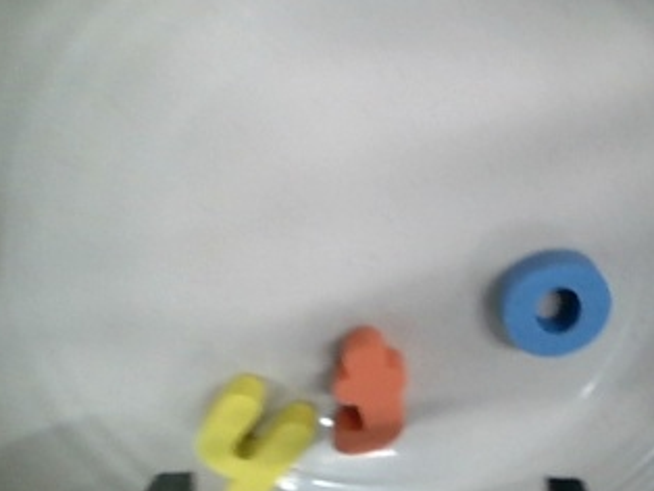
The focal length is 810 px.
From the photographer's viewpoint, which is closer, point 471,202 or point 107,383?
point 471,202

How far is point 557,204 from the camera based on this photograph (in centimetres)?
17.2

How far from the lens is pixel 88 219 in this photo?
6.91 inches

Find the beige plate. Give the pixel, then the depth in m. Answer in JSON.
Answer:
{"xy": [69, 53], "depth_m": 0.156}

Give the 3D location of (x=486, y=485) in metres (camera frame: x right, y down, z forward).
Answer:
(0.041, 0.062, 0.207)

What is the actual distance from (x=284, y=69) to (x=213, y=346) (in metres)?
0.067

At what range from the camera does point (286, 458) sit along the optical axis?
19.4 centimetres

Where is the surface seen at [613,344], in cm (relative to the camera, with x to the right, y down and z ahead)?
(6.8, 2.4, 18.7)

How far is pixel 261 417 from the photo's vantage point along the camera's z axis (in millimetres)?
197

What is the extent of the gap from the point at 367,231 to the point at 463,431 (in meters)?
0.060

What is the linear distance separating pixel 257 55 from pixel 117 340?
0.240ft

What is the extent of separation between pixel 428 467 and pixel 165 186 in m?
0.096

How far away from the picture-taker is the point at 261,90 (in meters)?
0.163

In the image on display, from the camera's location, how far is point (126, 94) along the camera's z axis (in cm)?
16.3

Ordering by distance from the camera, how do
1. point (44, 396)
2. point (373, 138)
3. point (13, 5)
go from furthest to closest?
point (44, 396) → point (373, 138) → point (13, 5)

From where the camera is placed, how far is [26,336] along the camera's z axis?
18.3cm

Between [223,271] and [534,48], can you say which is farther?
[223,271]

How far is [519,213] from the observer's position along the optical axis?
173 millimetres
